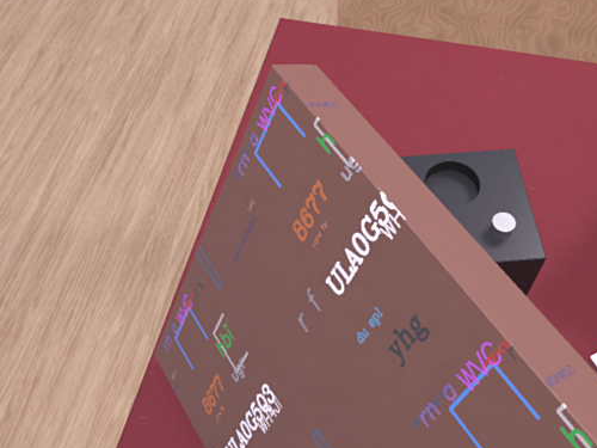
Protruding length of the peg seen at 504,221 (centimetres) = 0.9 centimetres
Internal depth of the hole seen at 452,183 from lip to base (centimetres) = 0.9 centimetres
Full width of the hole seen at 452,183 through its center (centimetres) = 3.1 centimetres
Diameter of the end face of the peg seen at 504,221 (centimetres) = 1.2 centimetres
